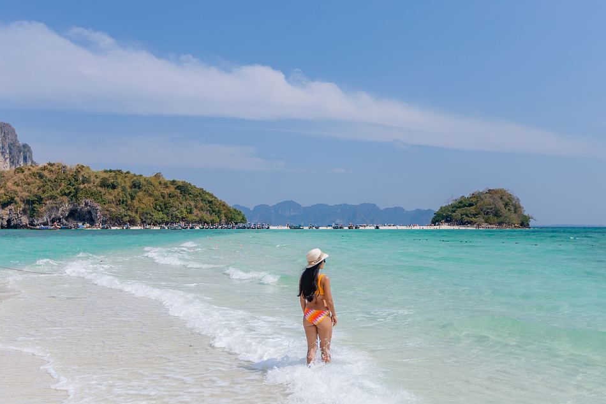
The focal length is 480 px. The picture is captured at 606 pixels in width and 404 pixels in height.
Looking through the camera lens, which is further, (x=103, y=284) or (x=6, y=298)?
(x=103, y=284)

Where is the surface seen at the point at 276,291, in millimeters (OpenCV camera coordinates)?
(-770, 2598, 13894)

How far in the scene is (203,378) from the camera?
5.98 meters

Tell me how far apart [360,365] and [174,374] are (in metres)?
2.45

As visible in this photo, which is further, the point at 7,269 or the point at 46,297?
the point at 7,269

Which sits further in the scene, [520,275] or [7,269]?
[7,269]

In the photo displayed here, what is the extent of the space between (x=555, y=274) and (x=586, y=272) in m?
1.71

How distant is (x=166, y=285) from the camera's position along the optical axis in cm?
1493

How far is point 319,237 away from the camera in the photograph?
59719mm

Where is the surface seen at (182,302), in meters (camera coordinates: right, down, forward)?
(-2.95, 2.45, 11.66)

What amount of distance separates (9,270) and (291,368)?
61.0 ft

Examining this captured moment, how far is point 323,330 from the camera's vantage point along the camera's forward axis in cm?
621

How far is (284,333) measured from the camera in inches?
334

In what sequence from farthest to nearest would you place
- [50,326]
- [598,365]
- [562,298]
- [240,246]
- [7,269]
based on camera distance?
[240,246]
[7,269]
[562,298]
[50,326]
[598,365]

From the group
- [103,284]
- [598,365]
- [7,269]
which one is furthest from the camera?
[7,269]

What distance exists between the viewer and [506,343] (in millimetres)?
7782

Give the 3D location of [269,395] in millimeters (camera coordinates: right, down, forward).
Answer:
(-377, 2174, 5387)

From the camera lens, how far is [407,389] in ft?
18.5

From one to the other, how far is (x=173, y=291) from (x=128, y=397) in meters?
8.33

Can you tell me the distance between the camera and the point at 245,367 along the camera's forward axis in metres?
6.51

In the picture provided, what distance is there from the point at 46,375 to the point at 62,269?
16233 millimetres

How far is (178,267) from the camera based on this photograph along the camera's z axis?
20.8 meters

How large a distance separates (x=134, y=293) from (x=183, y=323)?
15.5 ft
